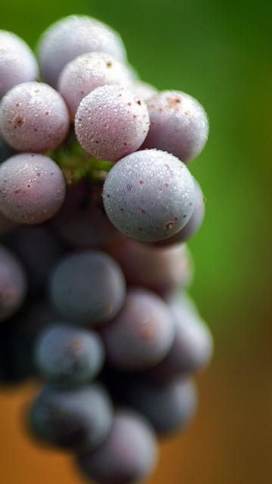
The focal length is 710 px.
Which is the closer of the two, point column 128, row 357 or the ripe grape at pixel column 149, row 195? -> the ripe grape at pixel column 149, row 195
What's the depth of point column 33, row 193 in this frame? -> 4.8 inches
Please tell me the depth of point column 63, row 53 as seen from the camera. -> 5.5 inches
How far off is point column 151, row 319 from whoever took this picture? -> 6.0 inches
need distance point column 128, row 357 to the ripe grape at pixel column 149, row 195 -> 2.0 inches
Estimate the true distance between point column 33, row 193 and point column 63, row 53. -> 1.3 inches
